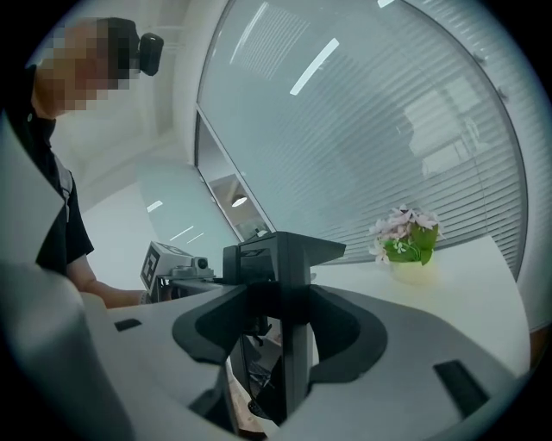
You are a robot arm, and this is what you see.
depth of the surface at (x=257, y=127) = 563 mm
3D dist the surface at (x=290, y=221) to the surface at (x=178, y=212) = 1166 mm
estimated depth of the surface at (x=290, y=221) = 720 mm
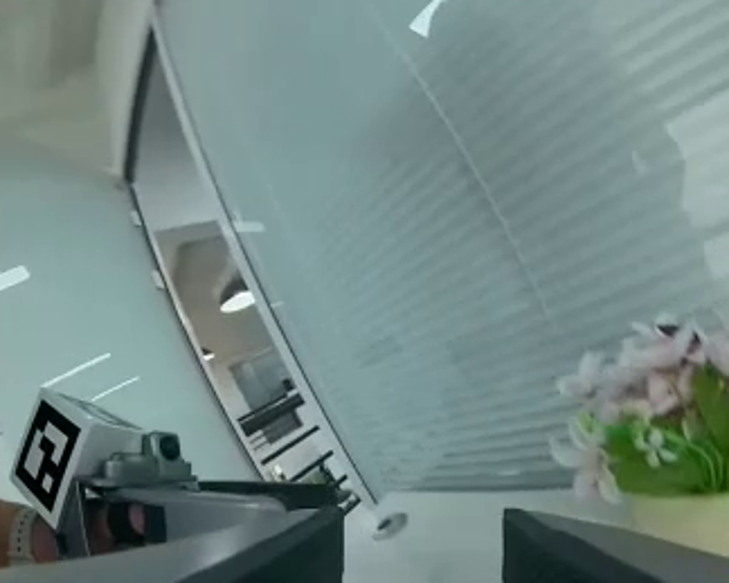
depth of the surface at (x=700, y=307) = 235 mm
3D dist the surface at (x=124, y=167) to the surface at (x=640, y=282) = 2054 mm
estimated depth of the surface at (x=124, y=167) = 1556 mm
